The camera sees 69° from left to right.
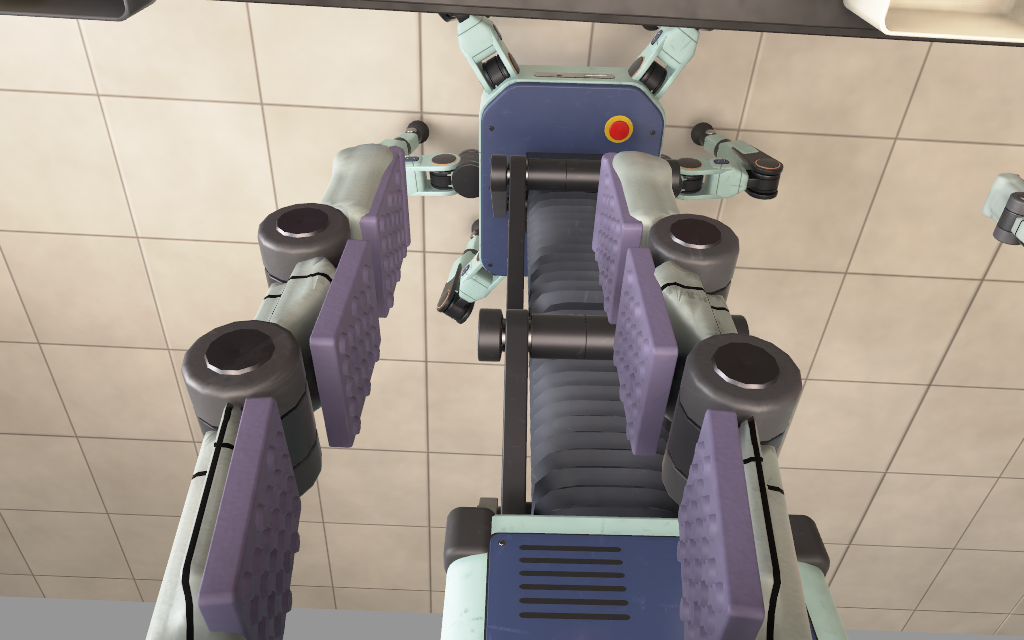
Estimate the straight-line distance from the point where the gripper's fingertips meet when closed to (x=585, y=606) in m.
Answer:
0.429

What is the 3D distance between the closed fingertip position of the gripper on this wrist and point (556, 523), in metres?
0.463

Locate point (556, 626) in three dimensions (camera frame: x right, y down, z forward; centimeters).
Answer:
(3.0, 20.5, 49.7)

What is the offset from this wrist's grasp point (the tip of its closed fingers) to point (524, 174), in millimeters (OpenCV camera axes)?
(19, -182, 860)

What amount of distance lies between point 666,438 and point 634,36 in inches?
37.48

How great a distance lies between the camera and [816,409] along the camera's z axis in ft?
6.556

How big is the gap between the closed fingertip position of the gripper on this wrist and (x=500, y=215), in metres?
1.109

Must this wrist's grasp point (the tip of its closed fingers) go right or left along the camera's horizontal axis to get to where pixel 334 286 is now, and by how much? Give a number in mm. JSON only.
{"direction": "left", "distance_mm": 24}

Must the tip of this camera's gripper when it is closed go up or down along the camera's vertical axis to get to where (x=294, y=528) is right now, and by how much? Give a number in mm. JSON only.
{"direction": "down", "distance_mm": 41}

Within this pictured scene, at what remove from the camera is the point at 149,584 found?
2486 mm

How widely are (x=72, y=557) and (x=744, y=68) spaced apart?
8.071 ft

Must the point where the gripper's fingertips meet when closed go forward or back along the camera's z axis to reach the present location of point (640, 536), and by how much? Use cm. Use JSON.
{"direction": "forward", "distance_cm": 41.9}

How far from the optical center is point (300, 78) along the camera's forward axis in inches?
58.65

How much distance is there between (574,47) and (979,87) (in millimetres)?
820

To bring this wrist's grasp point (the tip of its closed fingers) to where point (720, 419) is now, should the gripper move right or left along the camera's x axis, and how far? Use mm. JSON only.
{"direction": "right", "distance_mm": 28}

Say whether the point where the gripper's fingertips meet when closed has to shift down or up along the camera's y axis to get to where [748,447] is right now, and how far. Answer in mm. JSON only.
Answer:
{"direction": "down", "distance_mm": 29}

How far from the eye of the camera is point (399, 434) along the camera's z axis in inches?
81.39

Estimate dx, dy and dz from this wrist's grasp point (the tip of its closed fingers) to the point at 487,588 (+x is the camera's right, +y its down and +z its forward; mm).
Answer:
(-15, 203, 382)

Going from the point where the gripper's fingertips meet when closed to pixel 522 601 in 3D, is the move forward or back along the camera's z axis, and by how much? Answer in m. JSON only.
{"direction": "forward", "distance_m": 0.371}

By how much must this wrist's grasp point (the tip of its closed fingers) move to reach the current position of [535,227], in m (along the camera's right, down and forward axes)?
(0.037, -0.124, 0.964)
